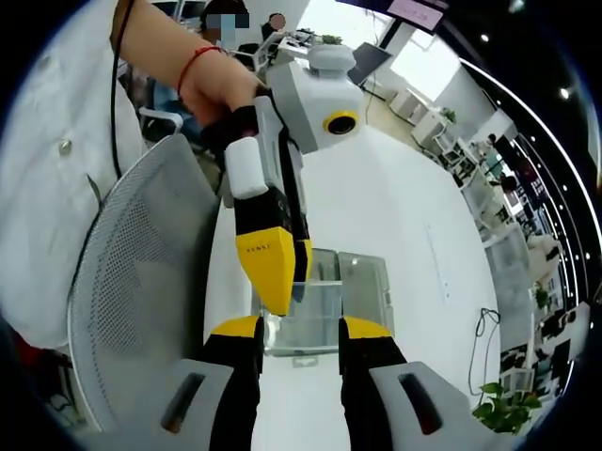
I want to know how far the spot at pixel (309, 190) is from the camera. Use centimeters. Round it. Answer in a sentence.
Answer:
The spot at pixel (309, 190) has a depth from the camera of 42cm.
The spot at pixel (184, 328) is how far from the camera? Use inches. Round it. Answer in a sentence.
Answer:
The z-distance from the camera to the spot at pixel (184, 328) is 8in.
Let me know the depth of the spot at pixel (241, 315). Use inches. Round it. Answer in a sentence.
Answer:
The range from the camera to the spot at pixel (241, 315) is 10in.
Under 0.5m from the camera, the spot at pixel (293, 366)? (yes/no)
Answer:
Yes
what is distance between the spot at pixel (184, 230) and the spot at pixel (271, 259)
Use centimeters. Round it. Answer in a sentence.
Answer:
The 3D distance between the spot at pixel (184, 230) and the spot at pixel (271, 259) comes to 21cm.
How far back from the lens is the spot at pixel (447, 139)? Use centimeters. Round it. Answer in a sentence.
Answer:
The depth of the spot at pixel (447, 139) is 244cm.
